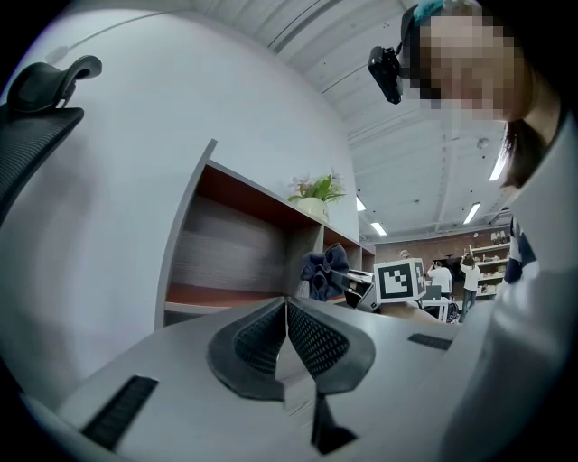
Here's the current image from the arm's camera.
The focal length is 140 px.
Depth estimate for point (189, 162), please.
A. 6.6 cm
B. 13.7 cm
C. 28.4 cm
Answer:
C.
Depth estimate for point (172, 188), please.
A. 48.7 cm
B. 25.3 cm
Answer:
B.
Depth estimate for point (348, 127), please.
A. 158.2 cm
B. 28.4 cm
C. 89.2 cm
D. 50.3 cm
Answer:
A.
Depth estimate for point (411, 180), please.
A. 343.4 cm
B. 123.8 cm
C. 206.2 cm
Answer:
C.
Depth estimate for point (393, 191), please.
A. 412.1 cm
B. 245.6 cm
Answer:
B.
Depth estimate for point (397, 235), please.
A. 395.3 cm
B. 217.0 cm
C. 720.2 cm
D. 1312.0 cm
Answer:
A.
